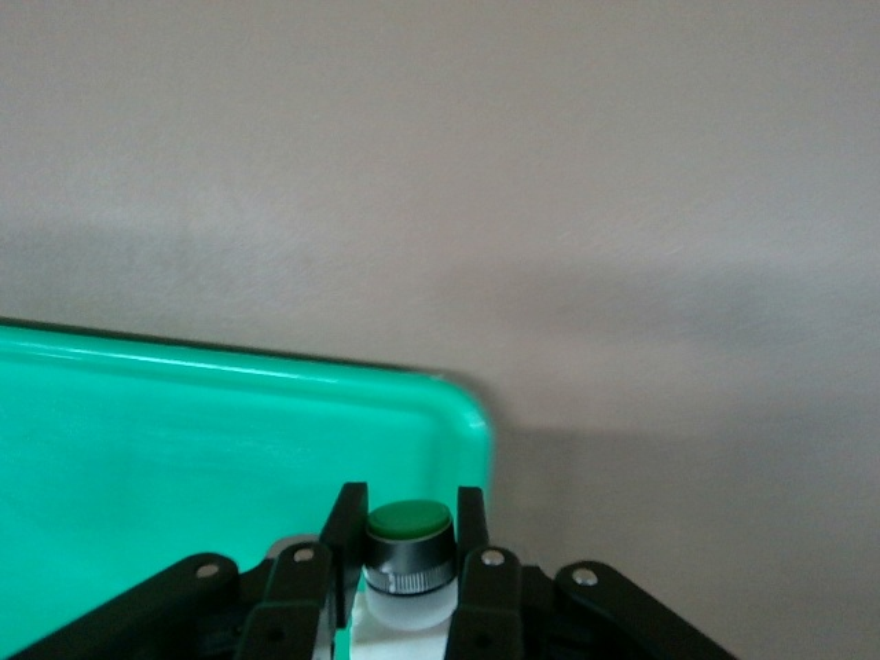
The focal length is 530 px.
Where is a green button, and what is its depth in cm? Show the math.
Pixel: (406, 542)
Opposite edges: (410, 501), (410, 596)
Size in the image = 596 - 501 = 95 px
Real size ≈ 2.5 cm
Depth = focal length · real size / size in the image = 530 · 2.5 / 95 = 13.9 cm
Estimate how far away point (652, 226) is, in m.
0.228
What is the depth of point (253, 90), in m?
0.228
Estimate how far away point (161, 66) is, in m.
0.228
